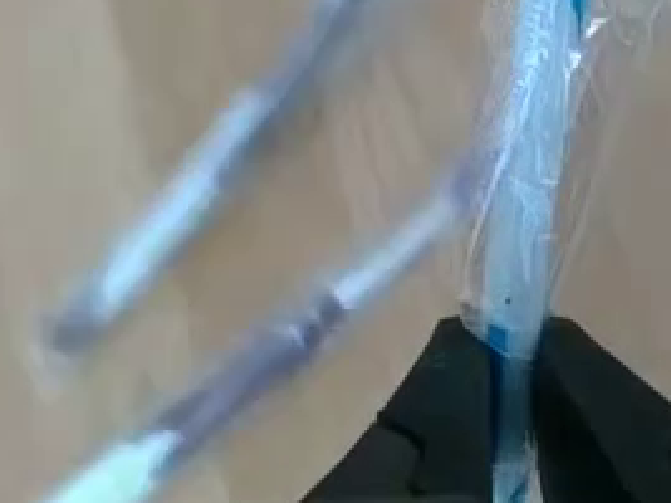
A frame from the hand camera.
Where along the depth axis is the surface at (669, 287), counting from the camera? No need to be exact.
174 millimetres
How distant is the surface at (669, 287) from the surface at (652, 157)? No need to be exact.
29 millimetres
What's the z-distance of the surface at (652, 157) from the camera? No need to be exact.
175 millimetres
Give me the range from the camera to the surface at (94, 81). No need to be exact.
213 millimetres
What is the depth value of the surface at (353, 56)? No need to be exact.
193 millimetres
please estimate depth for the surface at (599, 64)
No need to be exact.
177 millimetres
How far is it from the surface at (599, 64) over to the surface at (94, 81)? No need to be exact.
125 millimetres
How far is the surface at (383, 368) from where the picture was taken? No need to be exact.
194 millimetres
